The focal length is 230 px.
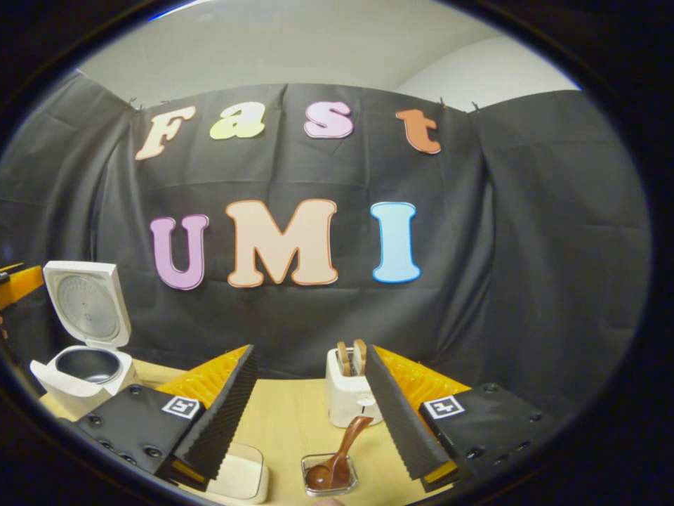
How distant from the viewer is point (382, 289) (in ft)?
2.489

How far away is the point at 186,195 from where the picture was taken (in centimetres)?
63.2

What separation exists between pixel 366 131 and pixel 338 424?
113.1 centimetres

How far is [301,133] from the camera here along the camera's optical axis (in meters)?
0.762

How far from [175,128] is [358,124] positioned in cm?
78.9

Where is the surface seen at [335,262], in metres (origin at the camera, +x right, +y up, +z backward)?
(-0.005, -0.036, -0.761)

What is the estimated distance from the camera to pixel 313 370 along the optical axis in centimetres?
70.6

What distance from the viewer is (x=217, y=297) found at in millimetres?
670

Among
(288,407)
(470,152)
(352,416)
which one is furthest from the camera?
(470,152)

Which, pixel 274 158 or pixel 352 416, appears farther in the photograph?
pixel 274 158

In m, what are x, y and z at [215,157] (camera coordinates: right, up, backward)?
(-0.427, 0.395, -0.658)

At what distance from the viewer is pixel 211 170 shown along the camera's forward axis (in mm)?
655

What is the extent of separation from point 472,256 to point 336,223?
0.581 meters

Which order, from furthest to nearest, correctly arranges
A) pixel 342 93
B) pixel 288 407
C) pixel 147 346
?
pixel 342 93
pixel 147 346
pixel 288 407

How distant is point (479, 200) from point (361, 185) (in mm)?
574

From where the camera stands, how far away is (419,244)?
79.9 centimetres

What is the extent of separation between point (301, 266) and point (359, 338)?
347mm

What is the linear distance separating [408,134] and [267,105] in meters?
0.657

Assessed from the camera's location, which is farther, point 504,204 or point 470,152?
point 470,152

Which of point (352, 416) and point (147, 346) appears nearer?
point (352, 416)

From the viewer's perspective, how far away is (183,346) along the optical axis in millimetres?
622

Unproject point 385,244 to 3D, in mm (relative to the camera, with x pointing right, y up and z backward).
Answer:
(171, 35, -775)

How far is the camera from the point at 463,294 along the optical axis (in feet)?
2.526
